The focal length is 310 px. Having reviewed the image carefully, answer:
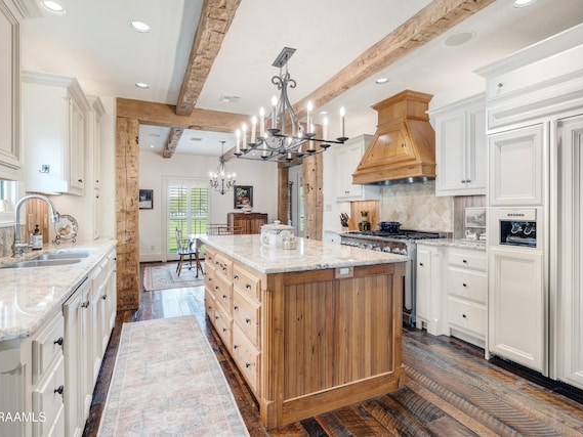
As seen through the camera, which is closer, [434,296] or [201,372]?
[201,372]

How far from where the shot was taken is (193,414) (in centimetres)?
192

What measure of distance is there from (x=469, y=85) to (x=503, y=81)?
1153 millimetres

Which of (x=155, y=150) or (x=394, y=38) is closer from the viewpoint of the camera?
(x=394, y=38)

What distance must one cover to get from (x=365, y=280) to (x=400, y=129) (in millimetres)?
2476

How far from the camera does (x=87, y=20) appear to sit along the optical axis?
7.87 ft

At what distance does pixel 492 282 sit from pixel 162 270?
19.4 ft

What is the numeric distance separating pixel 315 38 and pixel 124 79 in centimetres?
218

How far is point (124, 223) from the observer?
399 cm

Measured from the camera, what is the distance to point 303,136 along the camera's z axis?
2574mm

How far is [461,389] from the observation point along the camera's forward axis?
2270 millimetres

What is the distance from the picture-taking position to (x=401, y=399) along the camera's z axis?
83.9 inches

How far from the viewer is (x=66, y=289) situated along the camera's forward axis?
1.33 meters

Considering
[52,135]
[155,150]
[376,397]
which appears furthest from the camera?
[155,150]

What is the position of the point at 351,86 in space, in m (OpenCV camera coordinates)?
(0.62, -1.37, 3.28)

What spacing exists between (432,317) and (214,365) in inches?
88.7

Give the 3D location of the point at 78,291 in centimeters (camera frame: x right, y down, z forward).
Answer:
(-107, 37, 155)

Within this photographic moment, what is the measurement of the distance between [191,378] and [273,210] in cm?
681

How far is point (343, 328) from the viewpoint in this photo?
2.06 m

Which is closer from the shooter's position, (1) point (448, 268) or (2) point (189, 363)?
(2) point (189, 363)

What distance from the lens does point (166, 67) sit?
3160mm

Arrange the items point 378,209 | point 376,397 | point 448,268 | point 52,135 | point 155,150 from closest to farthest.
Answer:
point 376,397 < point 52,135 < point 448,268 < point 378,209 < point 155,150

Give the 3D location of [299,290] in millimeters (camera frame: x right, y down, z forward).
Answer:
(48, 438, 1922)
